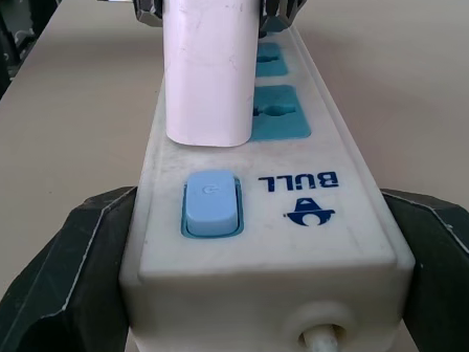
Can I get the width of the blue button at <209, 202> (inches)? Probably around 0.5 in.
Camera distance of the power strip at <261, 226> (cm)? It's about 8.2 cm away.
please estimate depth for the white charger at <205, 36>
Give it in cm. It's roughly 9.4 cm from the lens.
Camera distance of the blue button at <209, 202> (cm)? I'd say 8.4 cm.
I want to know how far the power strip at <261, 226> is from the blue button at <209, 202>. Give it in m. That's roughly 0.011 m.
